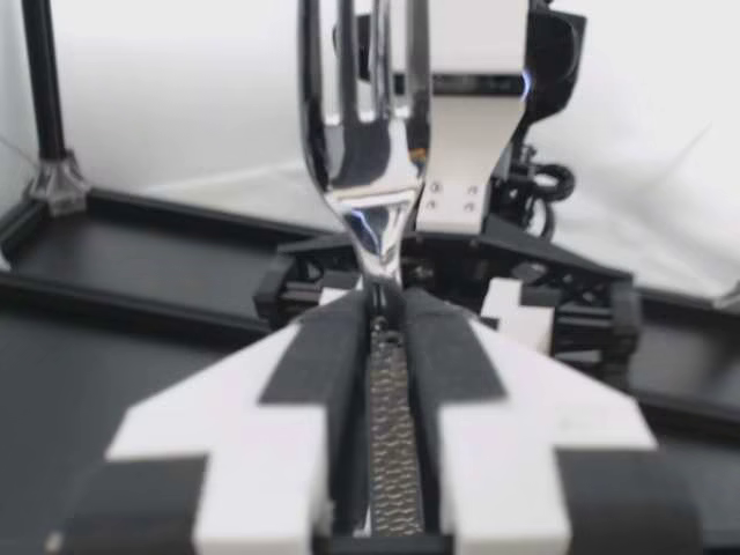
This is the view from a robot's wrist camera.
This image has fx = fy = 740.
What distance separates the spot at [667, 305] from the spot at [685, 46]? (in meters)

0.270m.

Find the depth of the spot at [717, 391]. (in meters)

0.651m.

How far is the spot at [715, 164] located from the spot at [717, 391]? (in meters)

0.281m.

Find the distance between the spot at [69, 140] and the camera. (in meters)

0.813m.

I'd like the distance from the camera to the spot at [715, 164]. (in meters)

0.807m.

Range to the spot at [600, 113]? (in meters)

0.821m.

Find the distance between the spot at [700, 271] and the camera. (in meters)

0.803m.

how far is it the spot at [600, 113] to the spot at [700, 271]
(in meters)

0.204m.

